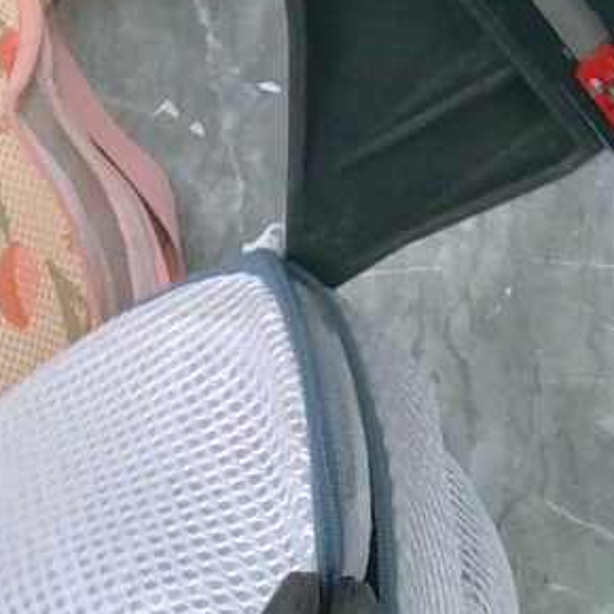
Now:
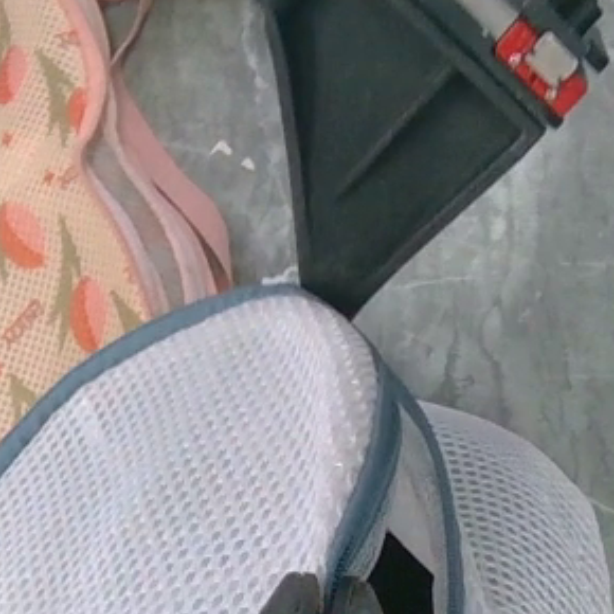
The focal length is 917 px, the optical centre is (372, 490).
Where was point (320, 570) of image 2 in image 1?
moved
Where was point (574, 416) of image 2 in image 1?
[544, 421]
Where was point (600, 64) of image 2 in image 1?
moved
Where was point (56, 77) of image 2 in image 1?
out of view
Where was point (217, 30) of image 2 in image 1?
out of view
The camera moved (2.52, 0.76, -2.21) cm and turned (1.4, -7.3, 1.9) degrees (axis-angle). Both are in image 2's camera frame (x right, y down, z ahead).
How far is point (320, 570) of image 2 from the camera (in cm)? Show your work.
Same point in image 1: it moved, so can't triangulate
Estimated depth ~ 16.1 cm
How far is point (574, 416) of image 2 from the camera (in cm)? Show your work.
Same point in image 1: (544, 421)
Lens distortion: small
Corrected for the turn = (544, 421) rotated by (-1.4, 7.3, -1.9) degrees = (666, 434)
Parallax in x = 666 - 574 = 92 px
Pixels from centre = 666 - 372 = 294 px
Depth = (focal length * move right - pixels from centre * move ahead) / parallax = (917 * 2.52 - 294 * (-2.21)) / 92 = (2310.84 - (-649.74)) / 92 = 2960.58 / 92 = 32.2 cm
